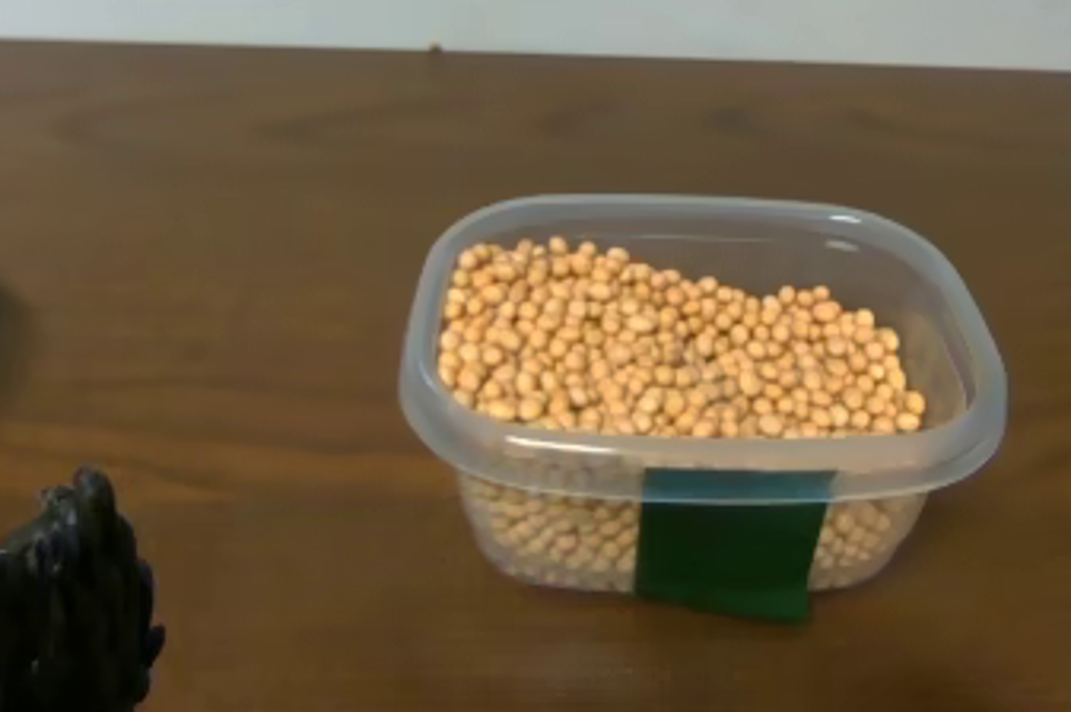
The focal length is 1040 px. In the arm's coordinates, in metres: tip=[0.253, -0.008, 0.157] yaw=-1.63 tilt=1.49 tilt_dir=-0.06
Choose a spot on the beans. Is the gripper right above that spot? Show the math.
Beans: at (691, 348)
Where the gripper would land: below the image
Gap right in the image ≈ 0.021 m
Gap up in the image ≈ 0.181 m
Image right, in the arm's axes = (cos(yaw), sin(yaw)) = (cos(-1.63), sin(-1.63)) = (-0.059, -0.998)
Image up, in the arm's axes = (-sin(yaw), cos(yaw)) = (0.998, -0.059)
Move = gap right · image right + gap up · image up = 0.021 · (-0.059, -0.998) + 0.181 · (0.998, -0.059) = (0.179, -0.032) m
Target = tip + move = (0.253, -0.008) + (0.179, -0.032) = (0.432, -0.040) m
Distance to move = √(0.179² + (-0.032)²) = 0.182 m
Lined up (within 0.02 m)? 0.182 ≥ 0.02, so no
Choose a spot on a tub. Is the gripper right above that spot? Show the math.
Tub: at (977, 405)
Where the gripper would land: below the image
Gap right in the image ≈ 0.089 m
Gap up in the image ≈ 0.137 m
Image right, in the arm's axes = (cos(yaw), sin(yaw)) = (cos(-1.63), sin(-1.63)) = (-0.059, -0.998)
Image up, in the arm's axes = (-sin(yaw), cos(yaw)) = (0.998, -0.059)
Move = gap right · image right + gap up · image up = 0.089 · (-0.059, -0.998) + 0.137 · (0.998, -0.059) = (0.131, -0.097) m
Target = tip + move = (0.253, -0.008) + (0.131, -0.097) = (0.384, -0.105) m
Distance to move = √(0.131² + (-0.097)²) = 0.163 m
Lined up (within 0.02 m)? 0.163 ≥ 0.02, so no
